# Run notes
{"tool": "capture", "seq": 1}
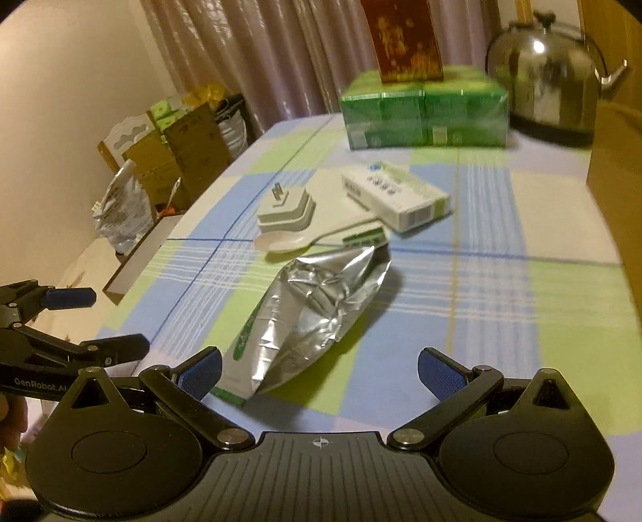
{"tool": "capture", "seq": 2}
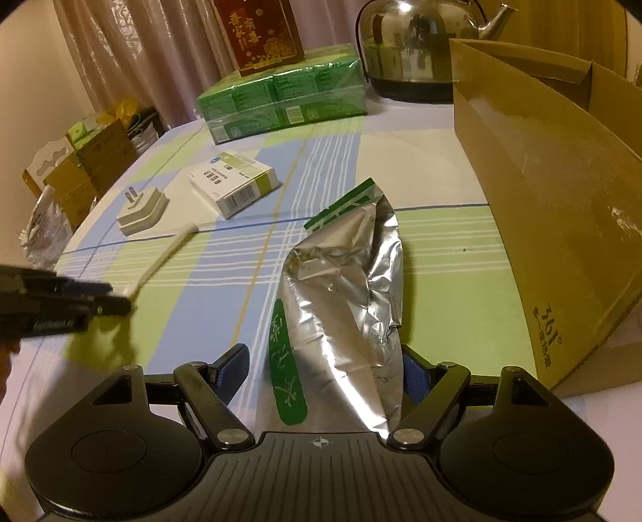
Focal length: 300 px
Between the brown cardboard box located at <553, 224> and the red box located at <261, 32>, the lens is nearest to the brown cardboard box.
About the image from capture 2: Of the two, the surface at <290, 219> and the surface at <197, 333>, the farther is the surface at <290, 219>.
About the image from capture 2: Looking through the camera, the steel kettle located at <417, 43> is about 352 millimetres away.
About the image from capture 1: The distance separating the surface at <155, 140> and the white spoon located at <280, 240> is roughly 954 millimetres.
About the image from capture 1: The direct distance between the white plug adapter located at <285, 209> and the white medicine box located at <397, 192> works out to 128 millimetres.
